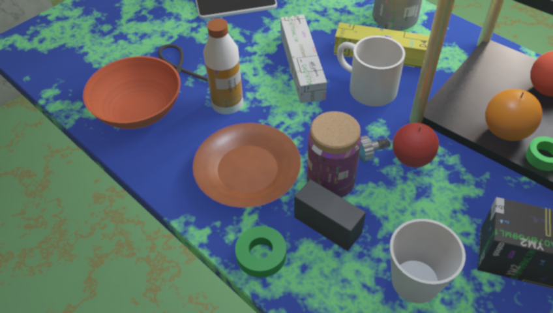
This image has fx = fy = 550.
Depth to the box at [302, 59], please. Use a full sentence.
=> From the lens, the box at [302, 59] is about 91.9 cm away.
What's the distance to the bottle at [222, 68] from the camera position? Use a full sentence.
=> The estimated depth of the bottle at [222, 68] from the camera is 82.3 cm.
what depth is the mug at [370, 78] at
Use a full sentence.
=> The mug at [370, 78] lies at roughly 85.8 cm from the camera.
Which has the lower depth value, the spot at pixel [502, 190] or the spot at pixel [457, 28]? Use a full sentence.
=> Of the spot at pixel [502, 190] and the spot at pixel [457, 28], the shallower in depth is the spot at pixel [502, 190].
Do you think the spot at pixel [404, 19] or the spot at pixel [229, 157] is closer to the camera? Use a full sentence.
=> Between the spot at pixel [404, 19] and the spot at pixel [229, 157], the one that comes first in depth is the spot at pixel [229, 157].
